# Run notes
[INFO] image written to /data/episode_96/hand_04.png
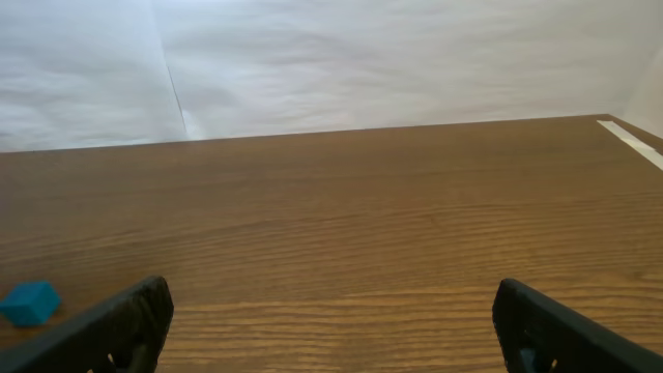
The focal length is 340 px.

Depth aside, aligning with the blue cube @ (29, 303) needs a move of 10 inches left and 6 inches down.
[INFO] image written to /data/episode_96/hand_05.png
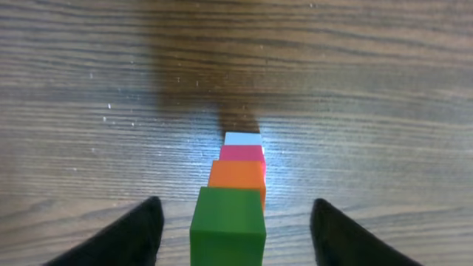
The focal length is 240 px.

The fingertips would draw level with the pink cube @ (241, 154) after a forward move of 2 inches.
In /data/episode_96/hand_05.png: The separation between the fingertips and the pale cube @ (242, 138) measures 3 inches.
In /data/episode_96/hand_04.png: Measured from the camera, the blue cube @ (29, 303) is 11 inches away.
